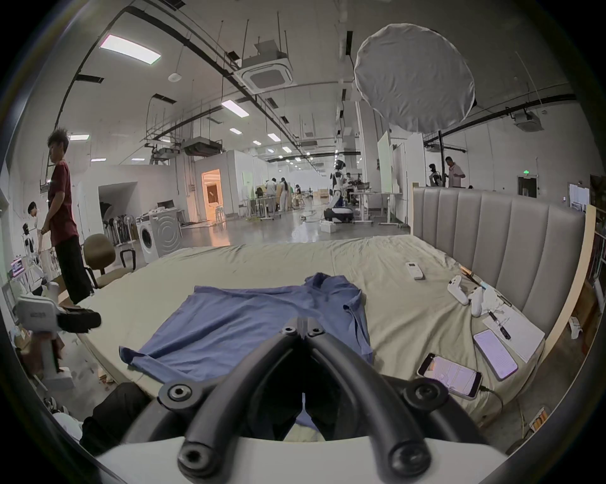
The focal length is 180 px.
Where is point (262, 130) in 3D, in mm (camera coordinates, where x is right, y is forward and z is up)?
(-1826, 6972, 5075)

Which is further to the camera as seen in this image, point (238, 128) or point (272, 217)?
point (238, 128)

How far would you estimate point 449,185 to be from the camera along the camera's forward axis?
10.437 ft

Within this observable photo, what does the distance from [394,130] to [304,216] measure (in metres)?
4.878

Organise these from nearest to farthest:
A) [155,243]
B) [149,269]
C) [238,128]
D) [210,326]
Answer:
[210,326], [149,269], [155,243], [238,128]

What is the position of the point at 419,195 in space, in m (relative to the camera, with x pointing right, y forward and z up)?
(0.749, 0.968, 0.302)

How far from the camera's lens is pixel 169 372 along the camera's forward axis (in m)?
0.263

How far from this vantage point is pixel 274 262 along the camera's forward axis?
3.023 feet

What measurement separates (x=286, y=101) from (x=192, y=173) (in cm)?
526.9

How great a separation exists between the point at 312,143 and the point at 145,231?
294.39 inches

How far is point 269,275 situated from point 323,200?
692.7cm

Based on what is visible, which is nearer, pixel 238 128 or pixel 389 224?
pixel 389 224

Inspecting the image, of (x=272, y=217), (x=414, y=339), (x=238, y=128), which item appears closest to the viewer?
(x=414, y=339)

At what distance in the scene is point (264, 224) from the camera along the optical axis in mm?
5196

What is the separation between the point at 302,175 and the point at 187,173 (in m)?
5.219

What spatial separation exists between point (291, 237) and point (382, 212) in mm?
2921

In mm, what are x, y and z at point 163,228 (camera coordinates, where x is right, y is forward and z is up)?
(-2207, 2283, 211)

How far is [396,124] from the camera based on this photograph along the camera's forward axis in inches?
41.54

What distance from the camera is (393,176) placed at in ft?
11.476

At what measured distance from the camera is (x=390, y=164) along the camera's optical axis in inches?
137.14

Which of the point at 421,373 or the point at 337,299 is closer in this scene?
the point at 421,373

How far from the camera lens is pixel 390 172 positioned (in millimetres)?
3489

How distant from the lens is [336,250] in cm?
101.9
